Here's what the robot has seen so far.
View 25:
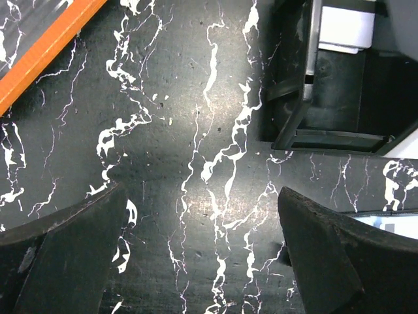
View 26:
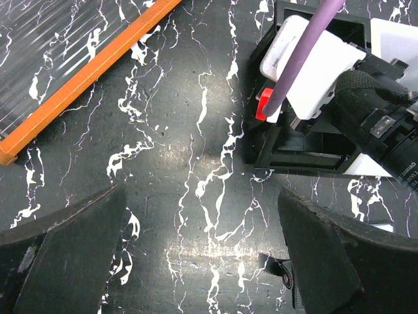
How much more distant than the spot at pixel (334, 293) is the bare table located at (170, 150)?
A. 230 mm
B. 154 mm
A

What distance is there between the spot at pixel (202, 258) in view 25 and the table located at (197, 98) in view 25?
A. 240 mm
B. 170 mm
B

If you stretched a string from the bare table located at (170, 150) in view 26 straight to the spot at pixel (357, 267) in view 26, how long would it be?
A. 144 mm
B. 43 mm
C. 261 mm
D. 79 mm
C

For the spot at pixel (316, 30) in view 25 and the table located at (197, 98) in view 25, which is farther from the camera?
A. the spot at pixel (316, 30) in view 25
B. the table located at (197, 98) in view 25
B

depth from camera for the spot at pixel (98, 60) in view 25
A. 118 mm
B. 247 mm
B

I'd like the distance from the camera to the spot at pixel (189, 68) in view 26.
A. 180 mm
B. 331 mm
B

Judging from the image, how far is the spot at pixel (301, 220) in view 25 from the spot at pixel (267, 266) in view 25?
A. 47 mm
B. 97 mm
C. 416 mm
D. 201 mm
D

